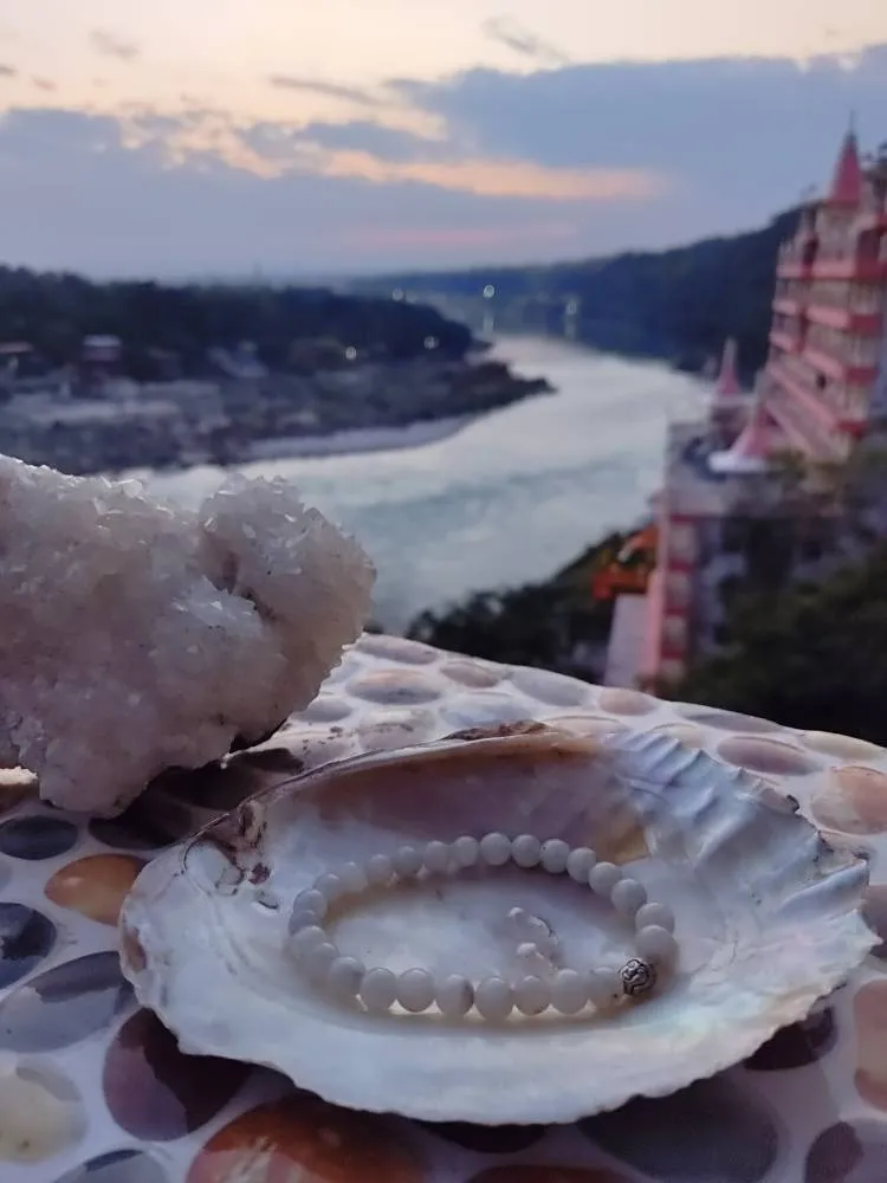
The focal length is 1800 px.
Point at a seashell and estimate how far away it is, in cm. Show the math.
Pixel: (464, 925)
Endpoints: (127, 949), (860, 902)
Span in the image = √((860 - 127)² + (949 - 902)²) = 735 px
Real span ≈ 13.6 cm
Distance from the camera = focal length · real span / span in the image = 1800 · 13.6 / 735 = 33.3 cm
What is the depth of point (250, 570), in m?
0.369
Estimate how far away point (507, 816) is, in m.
0.357
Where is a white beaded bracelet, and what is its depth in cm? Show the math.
Pixel: (486, 989)
Endpoints: (287, 932), (674, 939)
Span in the image = √((674 - 287)² + (939 - 932)²) = 387 px
Real span ≈ 7.0 cm
Distance from the camera = focal length · real span / span in the image = 1800 · 7.0 / 387 = 32.6 cm
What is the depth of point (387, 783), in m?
0.358
